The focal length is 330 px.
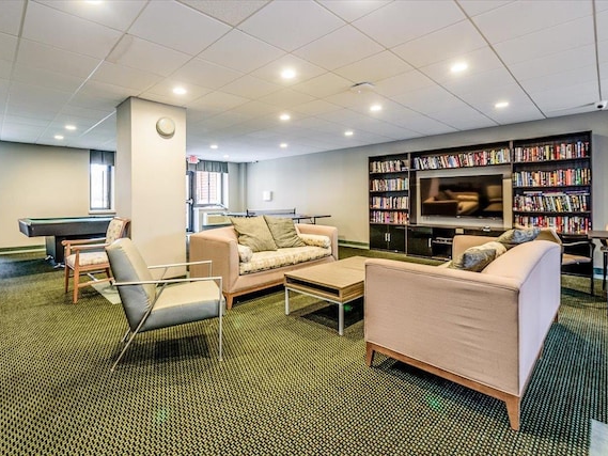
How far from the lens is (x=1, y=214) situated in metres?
6.88

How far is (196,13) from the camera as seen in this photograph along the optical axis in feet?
7.29

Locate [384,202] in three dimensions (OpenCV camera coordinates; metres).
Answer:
(1.73, -0.55, 7.07)

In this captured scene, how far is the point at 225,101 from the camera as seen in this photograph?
13.9 ft

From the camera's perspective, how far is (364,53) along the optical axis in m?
2.82

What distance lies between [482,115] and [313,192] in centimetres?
459

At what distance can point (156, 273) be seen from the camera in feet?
14.2

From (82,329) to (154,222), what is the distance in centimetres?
162

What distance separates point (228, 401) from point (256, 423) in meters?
0.27

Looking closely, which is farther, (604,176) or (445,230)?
(445,230)

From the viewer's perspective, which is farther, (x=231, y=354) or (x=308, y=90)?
(x=308, y=90)

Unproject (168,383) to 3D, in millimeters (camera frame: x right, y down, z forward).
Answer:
(-835, 961, 2045)

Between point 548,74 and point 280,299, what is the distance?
143 inches

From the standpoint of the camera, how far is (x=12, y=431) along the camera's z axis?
1.63 metres

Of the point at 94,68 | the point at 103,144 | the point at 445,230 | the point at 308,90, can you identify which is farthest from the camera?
the point at 103,144

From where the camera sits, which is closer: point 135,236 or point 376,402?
point 376,402

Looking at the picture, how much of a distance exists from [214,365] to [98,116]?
4429 mm

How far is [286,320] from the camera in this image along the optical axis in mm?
3107

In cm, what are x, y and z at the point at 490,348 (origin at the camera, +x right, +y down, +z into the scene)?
(93, 60, 162)

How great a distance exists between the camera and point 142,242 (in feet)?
13.6

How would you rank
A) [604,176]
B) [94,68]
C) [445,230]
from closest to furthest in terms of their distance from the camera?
[94,68], [604,176], [445,230]

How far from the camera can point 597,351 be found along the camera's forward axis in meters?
2.38

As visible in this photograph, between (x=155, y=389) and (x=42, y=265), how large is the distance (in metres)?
5.20
